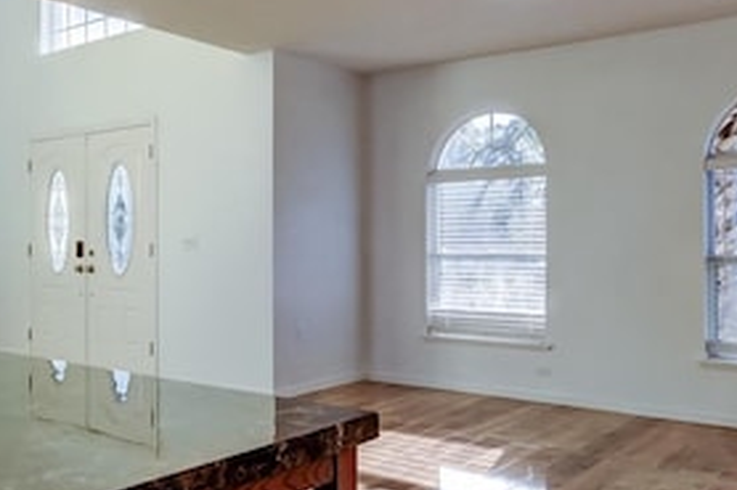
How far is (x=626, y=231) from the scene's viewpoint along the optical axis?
5585 mm

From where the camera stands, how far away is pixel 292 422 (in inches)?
52.5

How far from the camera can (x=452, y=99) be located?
20.2 feet

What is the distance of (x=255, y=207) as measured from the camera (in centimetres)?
560

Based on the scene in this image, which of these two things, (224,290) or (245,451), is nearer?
(245,451)

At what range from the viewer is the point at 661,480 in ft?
13.2

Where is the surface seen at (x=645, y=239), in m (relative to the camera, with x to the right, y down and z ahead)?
(1.70, -0.04, 5.52)

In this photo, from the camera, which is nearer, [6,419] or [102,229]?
[6,419]

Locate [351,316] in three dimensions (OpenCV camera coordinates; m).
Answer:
(-0.17, 0.56, 6.35)

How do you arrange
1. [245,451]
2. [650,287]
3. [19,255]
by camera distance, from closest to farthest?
1. [245,451]
2. [650,287]
3. [19,255]

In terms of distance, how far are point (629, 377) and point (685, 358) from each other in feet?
1.14

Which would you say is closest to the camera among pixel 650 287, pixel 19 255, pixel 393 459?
pixel 393 459

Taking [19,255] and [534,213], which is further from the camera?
[19,255]

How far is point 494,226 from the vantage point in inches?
240

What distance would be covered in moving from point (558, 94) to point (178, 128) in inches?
108

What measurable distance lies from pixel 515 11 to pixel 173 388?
3926 mm

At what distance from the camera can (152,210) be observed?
617 cm

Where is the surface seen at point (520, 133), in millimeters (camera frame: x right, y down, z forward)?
(1034, -800, 6001)

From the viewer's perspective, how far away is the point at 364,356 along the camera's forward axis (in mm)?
6494

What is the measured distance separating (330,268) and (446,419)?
60.9 inches

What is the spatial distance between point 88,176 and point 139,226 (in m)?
0.77

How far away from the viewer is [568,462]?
168 inches

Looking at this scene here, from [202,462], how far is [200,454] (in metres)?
0.04
